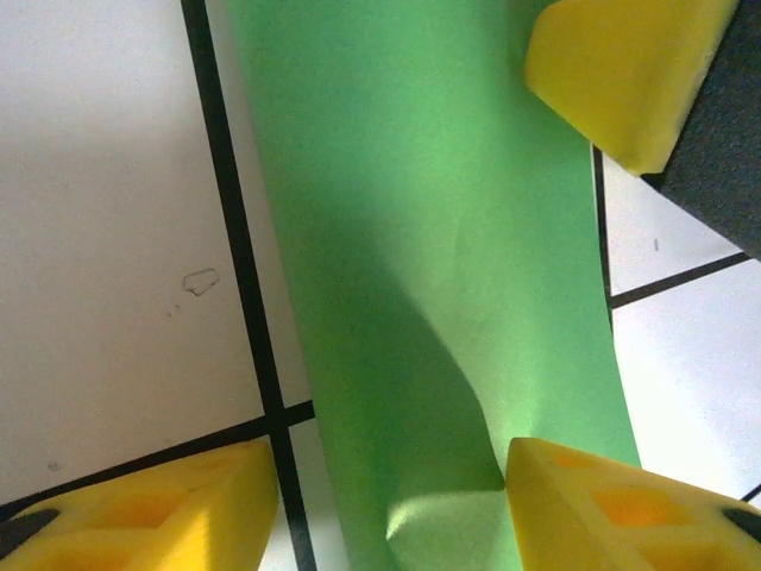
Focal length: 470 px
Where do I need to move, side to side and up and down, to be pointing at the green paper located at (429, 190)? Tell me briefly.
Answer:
1.0 centimeters right and 4.5 centimeters up.
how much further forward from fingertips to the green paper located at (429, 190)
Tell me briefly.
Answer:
Around 3.3 centimeters forward.
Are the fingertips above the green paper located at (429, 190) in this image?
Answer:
No.
